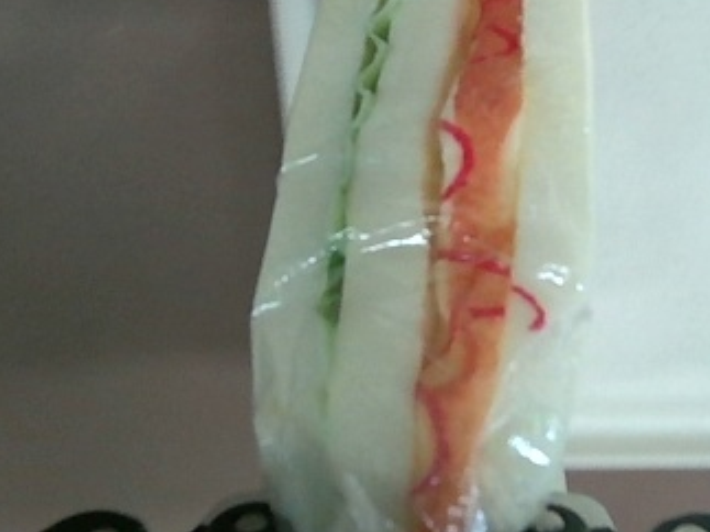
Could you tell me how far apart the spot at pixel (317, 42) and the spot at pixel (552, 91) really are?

4 cm

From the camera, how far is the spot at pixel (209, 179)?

27 cm

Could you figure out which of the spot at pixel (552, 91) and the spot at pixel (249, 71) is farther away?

The spot at pixel (249, 71)

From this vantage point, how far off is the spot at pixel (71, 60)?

26 cm

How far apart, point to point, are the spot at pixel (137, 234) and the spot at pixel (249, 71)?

7 cm

